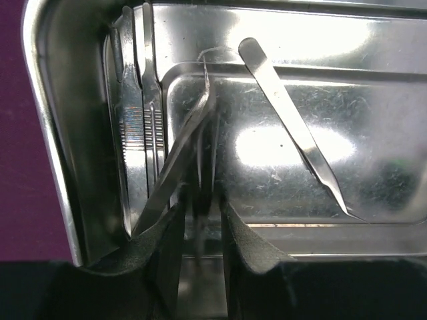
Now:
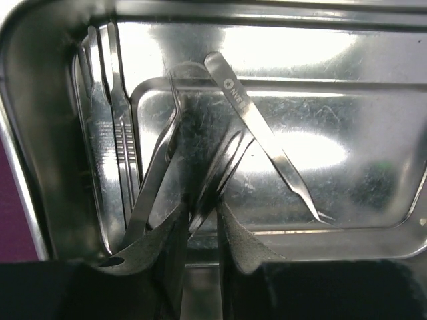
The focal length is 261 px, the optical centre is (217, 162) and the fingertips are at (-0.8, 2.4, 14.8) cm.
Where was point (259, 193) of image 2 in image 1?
[286, 184]
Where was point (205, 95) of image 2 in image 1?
[237, 82]
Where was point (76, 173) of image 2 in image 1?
[102, 159]
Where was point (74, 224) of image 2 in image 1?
[99, 211]
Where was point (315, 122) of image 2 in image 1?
[348, 113]
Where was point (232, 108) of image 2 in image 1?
[264, 96]
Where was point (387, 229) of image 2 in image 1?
[411, 225]
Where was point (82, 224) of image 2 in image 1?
[106, 211]
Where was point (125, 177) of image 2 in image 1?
[151, 164]
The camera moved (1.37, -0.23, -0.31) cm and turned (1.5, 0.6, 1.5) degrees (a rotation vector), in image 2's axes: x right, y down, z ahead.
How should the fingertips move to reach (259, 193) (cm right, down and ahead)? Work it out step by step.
Match in image 1: (286, 184)
Lens distortion: small
Corrected for the turn = (286, 184) rotated by (-1.5, -0.6, -1.5) degrees = (284, 189)
Disparity in x = 284 − 259 = 25 px
Pixels from centre = 284 − 217 = 67 px
Depth = (focal length × move right − pixels from centre × move ahead) ÷ disparity = (261 × 1.37 − 67 × (-0.31)) ÷ 25 = (357.57 − (-20.77)) ÷ 25 = 378.34 ÷ 25 = 15.1 cm
Right of the camera = (x − centre x) × depth ÷ focal length = (259 − 217) × 15.1 ÷ 261 = 2.4 cm
Down from the camera = (y − centre y) × depth ÷ focal length = (193 − 162) × 15.1 ÷ 261 = 1.8 cm
Offset = (right, down, depth) − fingertips = (2.4, 1.8, 15.1) − (-0.8, 2.4, 14.8) = (3.2, -0.6, 0.3) cm
Between the fingers? maybe
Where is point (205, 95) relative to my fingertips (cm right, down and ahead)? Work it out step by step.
Match in image 1: (237, 82)
Lens distortion: small
Corrected for the turn = (237, 82) rotated by (-1.5, -0.6, -1.5) degrees = (232, 89)
Disparity in x = 232 − 205 = 27 px
Pixels from centre = 232 − 217 = 15 px
Depth = (focal length × move right − pixels from centre × move ahead) ÷ disparity = (261 × 1.37 − 15 × (-0.31)) ÷ 27 = (357.57 − (-4.65)) ÷ 27 = 362.22 ÷ 27 = 13.4 cm
Right of the camera = (x − centre x) × depth ÷ focal length = (205 − 217) × 13.4 ÷ 261 = -0.6 cm
Down from the camera = (y − centre y) × depth ÷ focal length = (95 − 162) × 13.4 ÷ 261 = -3.4 cm
Offset = (right, down, depth) − fingertips = (-0.6, -3.4, 13.4) − (-0.8, 2.4, 14.8) = (0.2, -5.8, -1.4) cm
Between the fingers? no
